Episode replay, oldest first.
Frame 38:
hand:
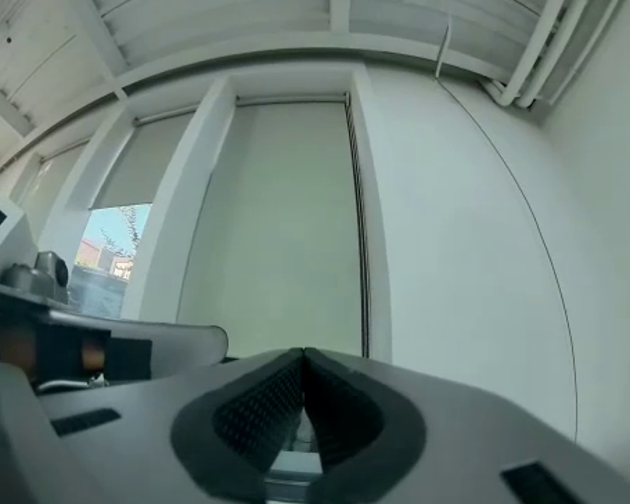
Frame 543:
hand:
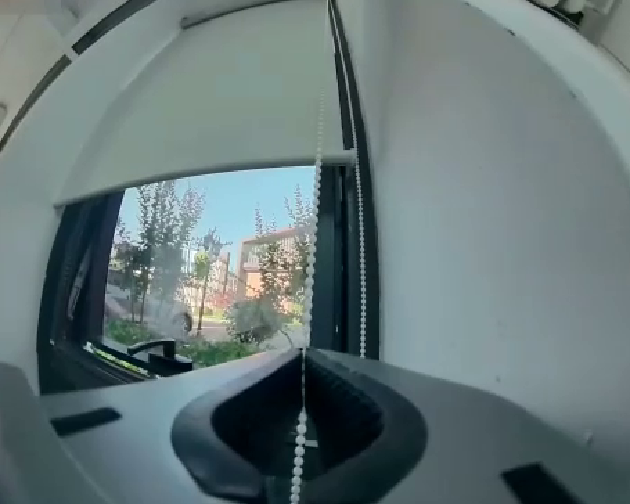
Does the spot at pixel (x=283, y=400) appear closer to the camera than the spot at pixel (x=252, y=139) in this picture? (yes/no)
yes
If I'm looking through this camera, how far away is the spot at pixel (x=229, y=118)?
around 30.9 centimetres
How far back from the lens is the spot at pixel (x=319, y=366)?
around 8.8 centimetres
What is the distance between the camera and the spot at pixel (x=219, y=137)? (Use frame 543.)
around 29.6 centimetres
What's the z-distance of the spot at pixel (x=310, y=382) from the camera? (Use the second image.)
around 9.3 centimetres
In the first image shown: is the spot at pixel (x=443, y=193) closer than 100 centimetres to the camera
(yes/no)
yes
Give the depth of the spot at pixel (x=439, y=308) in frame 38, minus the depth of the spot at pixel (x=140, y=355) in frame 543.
16.8 centimetres
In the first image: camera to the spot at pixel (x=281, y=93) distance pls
around 111.7 centimetres
